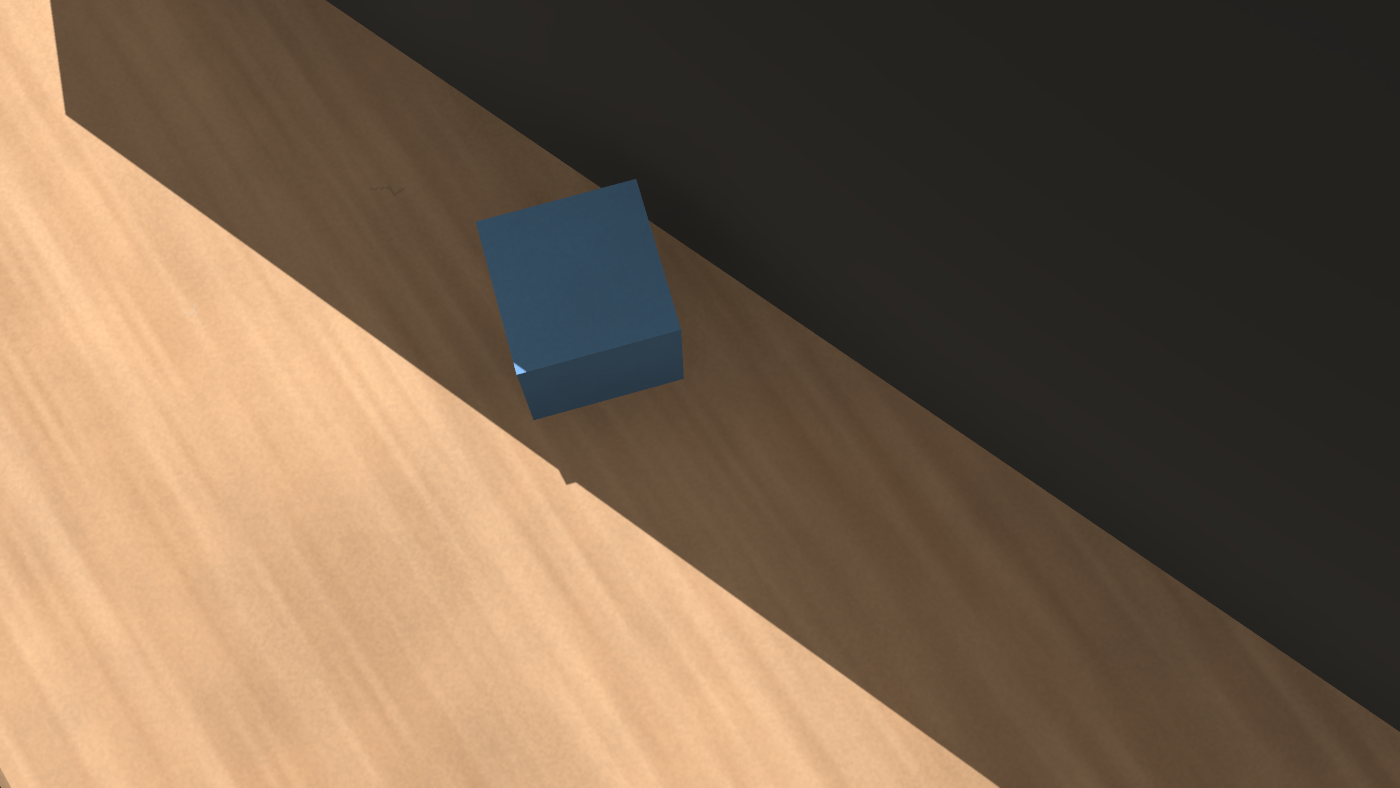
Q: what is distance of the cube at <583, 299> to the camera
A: Approx. 27.8 cm
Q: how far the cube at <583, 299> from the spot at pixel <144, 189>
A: Approx. 9.3 cm
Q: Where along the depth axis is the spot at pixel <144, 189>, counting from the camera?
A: Approx. 31.4 cm
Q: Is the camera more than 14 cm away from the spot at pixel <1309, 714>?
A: Yep
